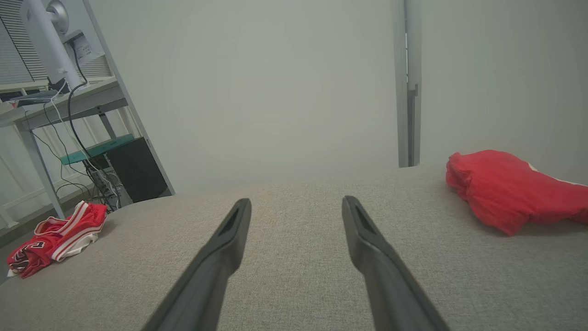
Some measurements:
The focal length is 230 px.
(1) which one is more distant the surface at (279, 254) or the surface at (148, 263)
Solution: the surface at (148, 263)
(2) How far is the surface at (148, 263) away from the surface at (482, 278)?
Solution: 438mm
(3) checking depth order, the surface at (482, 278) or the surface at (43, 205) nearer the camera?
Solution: the surface at (482, 278)
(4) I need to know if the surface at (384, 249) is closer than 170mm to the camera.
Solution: yes
